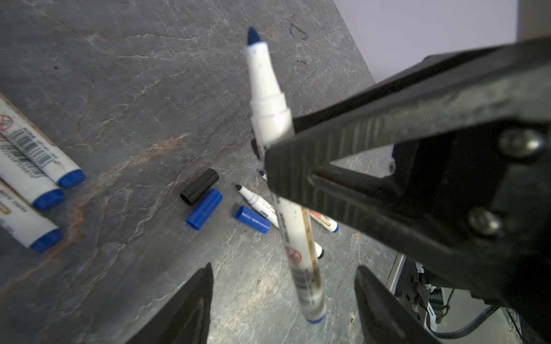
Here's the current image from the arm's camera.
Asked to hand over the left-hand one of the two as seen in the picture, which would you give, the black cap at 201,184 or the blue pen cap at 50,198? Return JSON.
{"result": "the blue pen cap"}

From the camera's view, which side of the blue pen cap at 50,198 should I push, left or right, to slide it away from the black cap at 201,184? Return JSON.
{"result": "right"}

